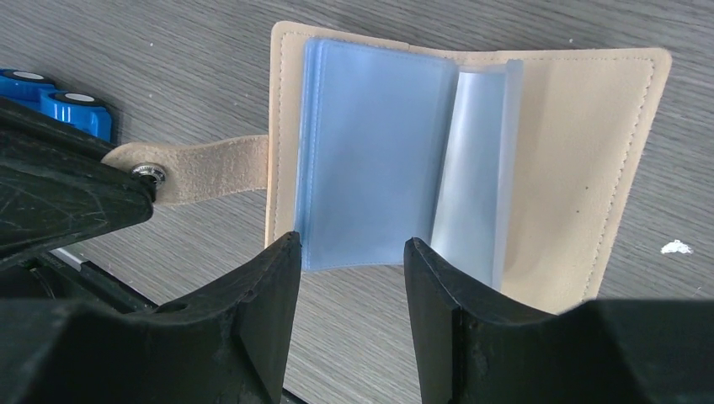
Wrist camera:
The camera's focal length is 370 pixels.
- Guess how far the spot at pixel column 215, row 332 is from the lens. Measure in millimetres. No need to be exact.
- 61 millimeters
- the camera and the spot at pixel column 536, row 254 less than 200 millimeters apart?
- yes
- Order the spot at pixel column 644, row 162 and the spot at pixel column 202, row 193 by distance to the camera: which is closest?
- the spot at pixel column 202, row 193
